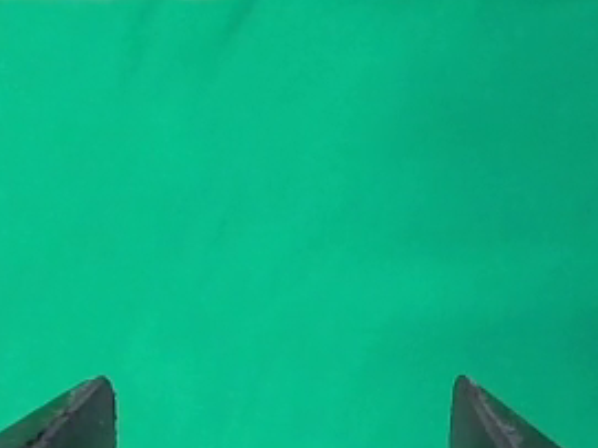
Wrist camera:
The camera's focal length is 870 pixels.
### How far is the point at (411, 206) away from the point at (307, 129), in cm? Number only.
3.9

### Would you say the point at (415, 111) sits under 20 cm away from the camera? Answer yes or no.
no

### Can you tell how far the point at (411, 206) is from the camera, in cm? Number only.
26.2

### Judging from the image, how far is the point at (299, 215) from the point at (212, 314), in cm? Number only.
4.2

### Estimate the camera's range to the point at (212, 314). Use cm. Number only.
27.3

